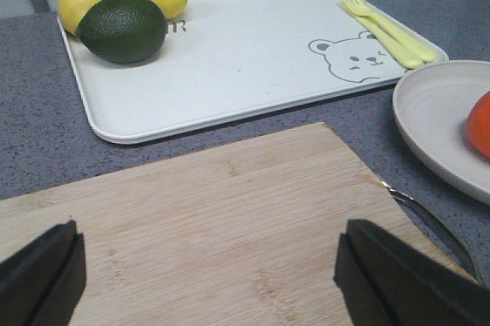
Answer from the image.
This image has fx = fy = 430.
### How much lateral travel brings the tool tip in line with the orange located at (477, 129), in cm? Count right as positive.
+21.7

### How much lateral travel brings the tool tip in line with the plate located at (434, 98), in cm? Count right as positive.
+21.8

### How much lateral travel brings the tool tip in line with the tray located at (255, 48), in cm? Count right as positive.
+5.4

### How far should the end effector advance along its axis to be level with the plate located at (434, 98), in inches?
12.1

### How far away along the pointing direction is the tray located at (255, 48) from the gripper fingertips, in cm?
38.7

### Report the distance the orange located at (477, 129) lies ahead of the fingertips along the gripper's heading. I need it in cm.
23.2

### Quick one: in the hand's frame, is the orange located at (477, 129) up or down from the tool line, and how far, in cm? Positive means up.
-3.4

